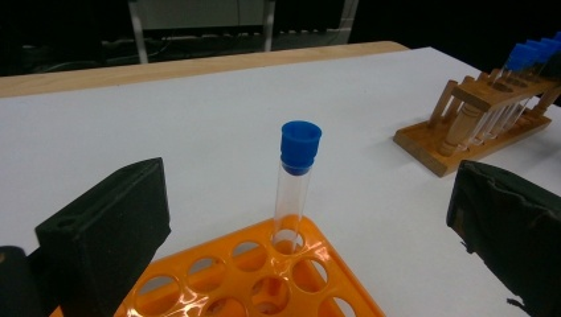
What's the distance from my viewpoint to the orange rack at pixel (265, 283)? -> 5.6 inches
Is the point at (323, 132) nearer the camera than the point at (339, 86) is? -> yes
depth from camera for the point at (91, 201) -> 2.5 inches
